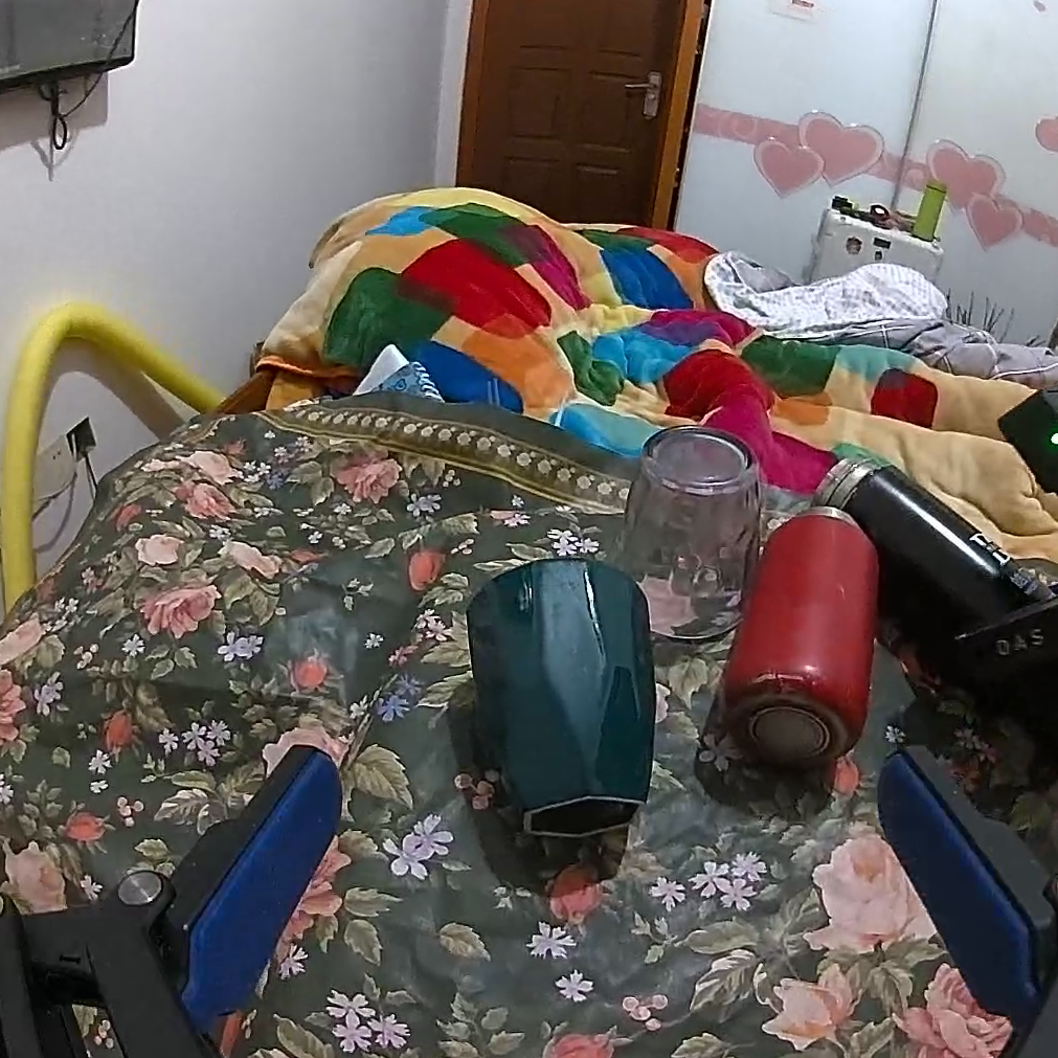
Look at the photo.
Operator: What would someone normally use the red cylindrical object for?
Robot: It is normally used for carrying and storing a drink.
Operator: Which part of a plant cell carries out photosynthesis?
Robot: The chloroplast
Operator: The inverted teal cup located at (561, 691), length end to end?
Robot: Around 10.2 cm
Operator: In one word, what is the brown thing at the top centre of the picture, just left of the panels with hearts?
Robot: Door
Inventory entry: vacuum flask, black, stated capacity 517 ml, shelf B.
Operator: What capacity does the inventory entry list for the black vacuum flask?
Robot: 517 ml
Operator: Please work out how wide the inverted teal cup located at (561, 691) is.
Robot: Around 6.4 cm
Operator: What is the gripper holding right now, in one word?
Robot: Nothing
